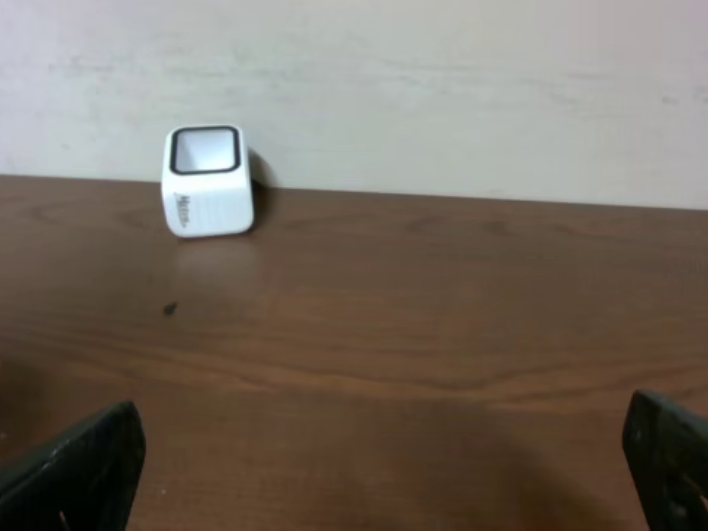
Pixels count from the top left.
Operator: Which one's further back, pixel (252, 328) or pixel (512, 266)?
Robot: pixel (512, 266)
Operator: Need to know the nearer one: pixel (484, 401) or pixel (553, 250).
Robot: pixel (484, 401)
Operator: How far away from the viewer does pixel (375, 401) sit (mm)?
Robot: 314
